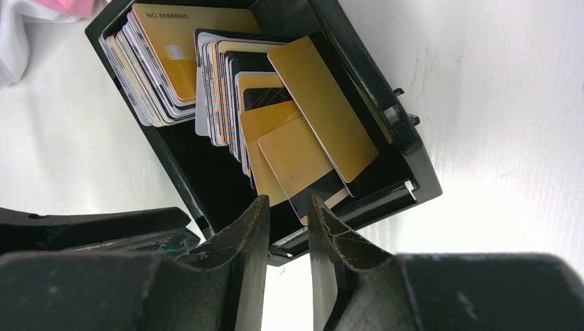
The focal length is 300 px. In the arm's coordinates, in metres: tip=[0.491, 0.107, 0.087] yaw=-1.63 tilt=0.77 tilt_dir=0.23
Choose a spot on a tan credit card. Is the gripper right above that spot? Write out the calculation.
Tan credit card: pixel (297, 61)
Where the gripper would land: (290, 197)
Error right in the picture ≈ -0.001 m
Error up in the picture ≈ 0.071 m
Picture right, in the arm's axes = (cos(yaw), sin(yaw)) = (cos(-1.63), sin(-1.63)) = (-0.059, -0.998)
Picture up, in the arm's axes = (-sin(yaw), cos(yaw)) = (0.998, -0.059)
Move = error right × picture right + error up × picture up = -0.001 × (-0.059, -0.998) + 0.071 × (0.998, -0.059) = (0.071, -0.003) m
Target = tip + move = (0.491, 0.107) + (0.071, -0.003) = (0.562, 0.104) m
Distance to move = √(0.071² + (-0.003)²) = 0.071 m
Lined up (within 0.02 m)? 0.071 ≥ 0.02, so no
